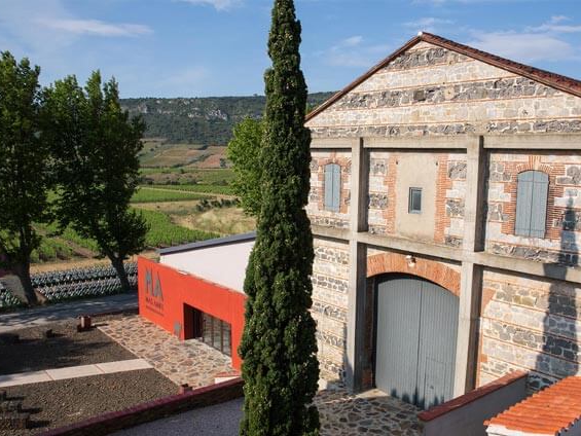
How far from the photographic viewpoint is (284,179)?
30.1 ft

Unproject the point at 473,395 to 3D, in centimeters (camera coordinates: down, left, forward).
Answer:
(337, -347, 961)

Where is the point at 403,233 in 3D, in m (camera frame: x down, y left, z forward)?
(0.39, -2.76, 12.41)

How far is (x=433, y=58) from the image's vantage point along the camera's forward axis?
11.6m

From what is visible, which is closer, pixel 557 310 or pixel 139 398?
pixel 557 310

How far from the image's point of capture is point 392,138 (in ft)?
40.4

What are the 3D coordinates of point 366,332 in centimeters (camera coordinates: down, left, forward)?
(310, -206, 1377)

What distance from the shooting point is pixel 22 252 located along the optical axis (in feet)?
86.4

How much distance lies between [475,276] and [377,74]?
5.48 metres

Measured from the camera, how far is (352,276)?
44.2ft

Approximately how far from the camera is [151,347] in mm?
20673

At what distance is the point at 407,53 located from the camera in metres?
12.1

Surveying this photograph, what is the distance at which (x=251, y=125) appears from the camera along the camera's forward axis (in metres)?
33.5

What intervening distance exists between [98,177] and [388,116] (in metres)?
20.4

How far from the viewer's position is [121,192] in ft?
94.8

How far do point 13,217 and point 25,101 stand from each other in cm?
562

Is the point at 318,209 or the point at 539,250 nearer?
the point at 539,250

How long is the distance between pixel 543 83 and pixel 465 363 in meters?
6.00

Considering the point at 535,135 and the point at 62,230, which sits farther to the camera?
the point at 62,230

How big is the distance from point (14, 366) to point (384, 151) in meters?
15.3

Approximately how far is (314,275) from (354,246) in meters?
2.03

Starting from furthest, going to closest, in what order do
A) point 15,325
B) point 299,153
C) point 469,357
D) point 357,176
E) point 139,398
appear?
point 15,325
point 139,398
point 357,176
point 469,357
point 299,153

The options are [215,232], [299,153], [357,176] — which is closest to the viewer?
[299,153]
